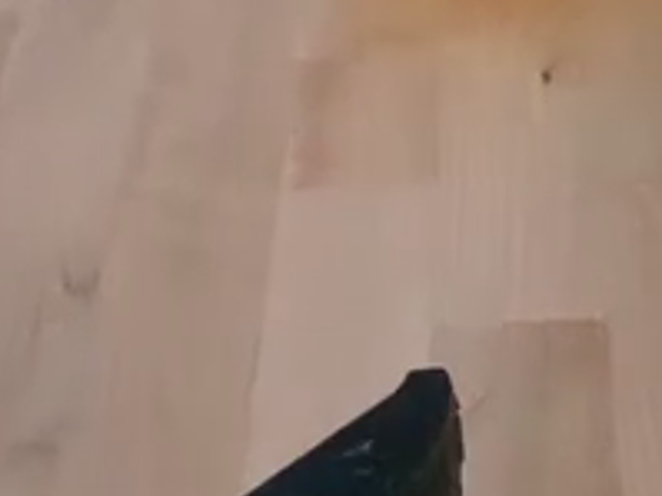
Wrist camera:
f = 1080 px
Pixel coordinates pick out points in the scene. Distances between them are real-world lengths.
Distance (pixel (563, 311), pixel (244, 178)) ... 0.11 metres.
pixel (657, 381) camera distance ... 0.27 metres.
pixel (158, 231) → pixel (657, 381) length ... 0.15 metres.
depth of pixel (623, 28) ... 0.35 metres.
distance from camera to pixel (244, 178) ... 0.33 metres.
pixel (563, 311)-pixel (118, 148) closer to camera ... Pixel (563, 311).
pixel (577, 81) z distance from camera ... 0.33 metres.
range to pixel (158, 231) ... 0.33 metres.
